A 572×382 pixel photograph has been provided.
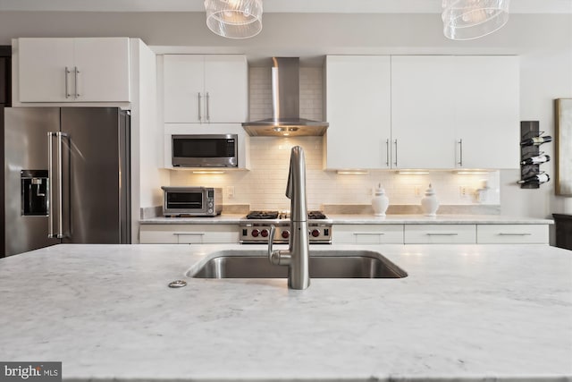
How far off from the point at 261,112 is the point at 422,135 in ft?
5.26

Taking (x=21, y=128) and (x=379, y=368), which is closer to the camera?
(x=379, y=368)

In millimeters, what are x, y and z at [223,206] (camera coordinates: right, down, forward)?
(-651, 159, 3611)

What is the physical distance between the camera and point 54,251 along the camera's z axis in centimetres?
149

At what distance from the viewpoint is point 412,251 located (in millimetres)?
1458

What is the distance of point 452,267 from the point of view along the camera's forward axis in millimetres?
1169

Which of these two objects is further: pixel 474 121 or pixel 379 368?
pixel 474 121

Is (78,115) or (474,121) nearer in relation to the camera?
(78,115)

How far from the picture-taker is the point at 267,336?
2.07 ft

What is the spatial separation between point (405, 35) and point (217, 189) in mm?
2223

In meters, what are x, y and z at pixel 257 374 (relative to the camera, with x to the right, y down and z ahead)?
(-0.04, 0.27, 0.51)

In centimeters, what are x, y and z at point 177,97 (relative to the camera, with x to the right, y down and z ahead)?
(-103, -88, 326)

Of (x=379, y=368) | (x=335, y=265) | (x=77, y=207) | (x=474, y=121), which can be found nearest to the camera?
(x=379, y=368)

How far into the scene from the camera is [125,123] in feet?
9.45

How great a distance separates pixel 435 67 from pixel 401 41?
0.42m

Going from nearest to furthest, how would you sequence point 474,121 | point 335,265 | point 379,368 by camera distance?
point 379,368, point 335,265, point 474,121

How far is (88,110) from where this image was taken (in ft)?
8.96

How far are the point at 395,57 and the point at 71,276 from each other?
3.14m

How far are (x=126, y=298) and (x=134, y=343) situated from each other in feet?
0.92

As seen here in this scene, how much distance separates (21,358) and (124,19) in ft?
10.9

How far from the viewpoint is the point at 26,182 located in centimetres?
271

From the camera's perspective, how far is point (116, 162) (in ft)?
8.96

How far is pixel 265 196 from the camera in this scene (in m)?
3.62
